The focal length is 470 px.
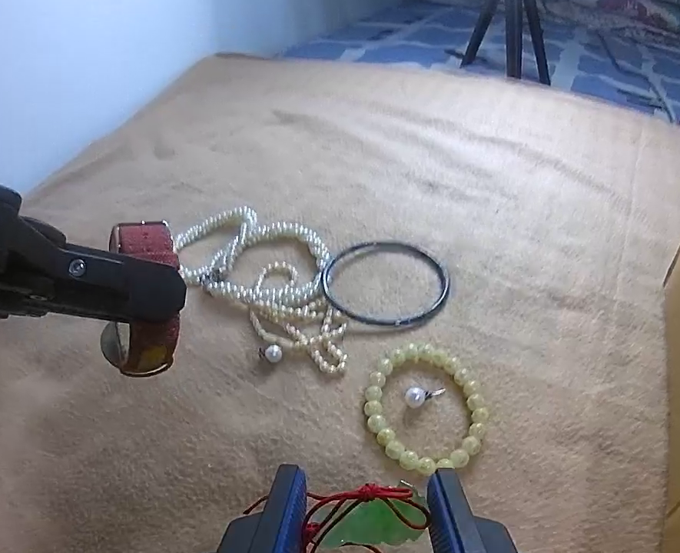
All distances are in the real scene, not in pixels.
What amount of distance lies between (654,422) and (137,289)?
8.57 inches

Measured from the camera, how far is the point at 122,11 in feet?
1.547

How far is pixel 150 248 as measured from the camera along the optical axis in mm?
152

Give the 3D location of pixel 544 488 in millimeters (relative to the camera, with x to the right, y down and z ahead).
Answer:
(82, 82, 163)

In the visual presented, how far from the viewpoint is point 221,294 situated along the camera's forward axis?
0.266 meters

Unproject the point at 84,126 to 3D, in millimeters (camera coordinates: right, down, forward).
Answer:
(-300, -189, 486)

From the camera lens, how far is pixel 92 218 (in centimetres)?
36.3

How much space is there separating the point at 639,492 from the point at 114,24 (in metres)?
0.648

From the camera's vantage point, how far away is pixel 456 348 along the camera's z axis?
0.729 feet

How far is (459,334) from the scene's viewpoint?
0.228 meters

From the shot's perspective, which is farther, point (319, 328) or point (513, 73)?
point (513, 73)

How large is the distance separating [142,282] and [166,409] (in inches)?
4.04

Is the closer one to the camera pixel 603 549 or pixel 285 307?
pixel 603 549

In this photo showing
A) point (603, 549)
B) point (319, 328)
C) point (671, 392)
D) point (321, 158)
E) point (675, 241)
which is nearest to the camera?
point (603, 549)

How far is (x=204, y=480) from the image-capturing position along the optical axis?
18.4 centimetres

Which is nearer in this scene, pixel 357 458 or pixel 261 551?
pixel 261 551

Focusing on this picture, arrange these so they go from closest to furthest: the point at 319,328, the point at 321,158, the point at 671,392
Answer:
the point at 671,392
the point at 319,328
the point at 321,158

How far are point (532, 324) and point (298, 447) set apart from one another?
0.131 meters

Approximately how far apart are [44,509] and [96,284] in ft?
0.467

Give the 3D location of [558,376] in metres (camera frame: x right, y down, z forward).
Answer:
(0.103, 0.044, 0.202)

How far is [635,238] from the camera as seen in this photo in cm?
27.4

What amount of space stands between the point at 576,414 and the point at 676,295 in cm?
8.6

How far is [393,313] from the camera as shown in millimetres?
244
